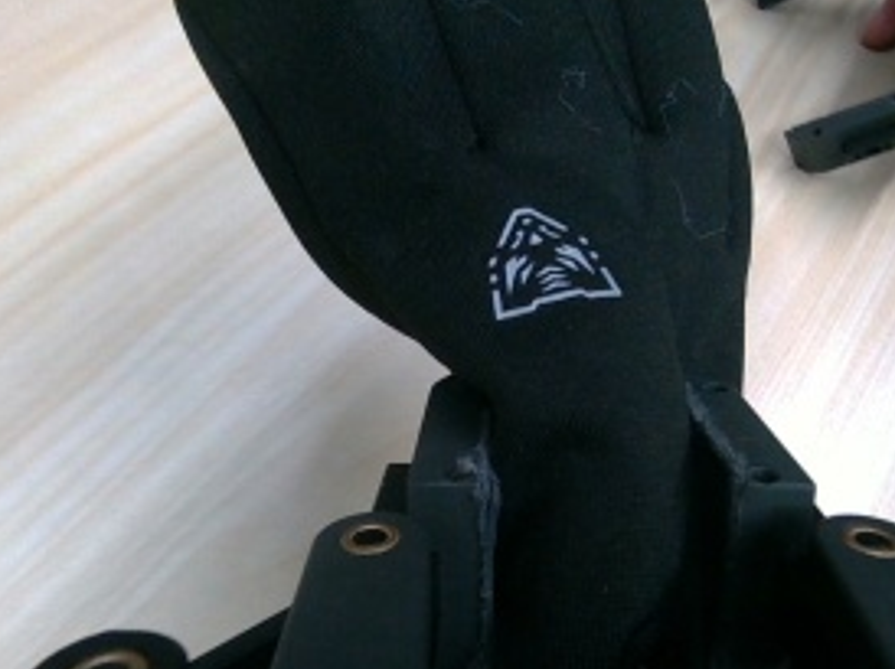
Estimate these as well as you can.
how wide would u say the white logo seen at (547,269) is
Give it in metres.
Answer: Just about 0.012 m.
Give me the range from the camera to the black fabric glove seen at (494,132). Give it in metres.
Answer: Its depth is about 0.093 m.
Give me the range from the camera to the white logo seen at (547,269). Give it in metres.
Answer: Around 0.089 m.
